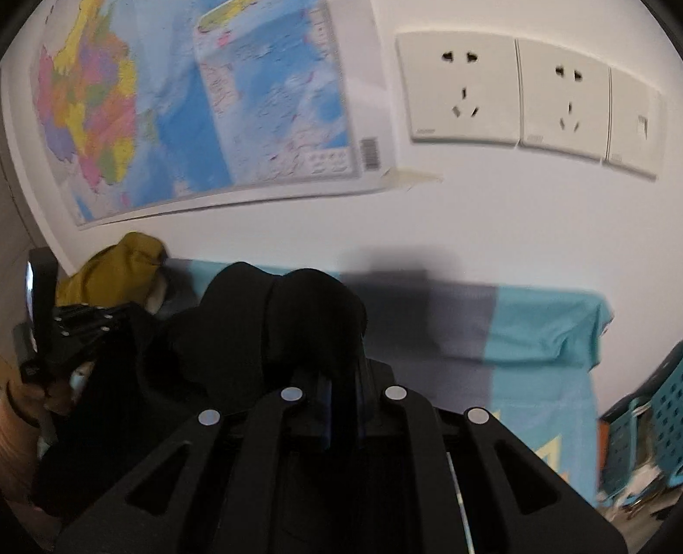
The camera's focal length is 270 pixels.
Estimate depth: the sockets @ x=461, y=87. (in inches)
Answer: 5.9 inches
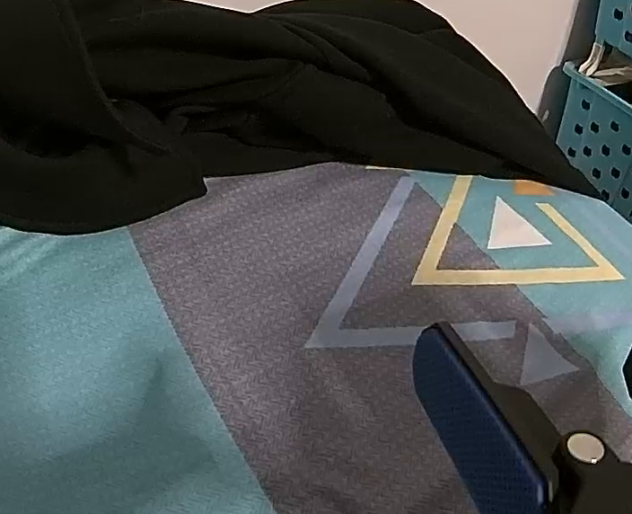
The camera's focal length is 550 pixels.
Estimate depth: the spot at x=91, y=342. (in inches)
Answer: 8.9 inches
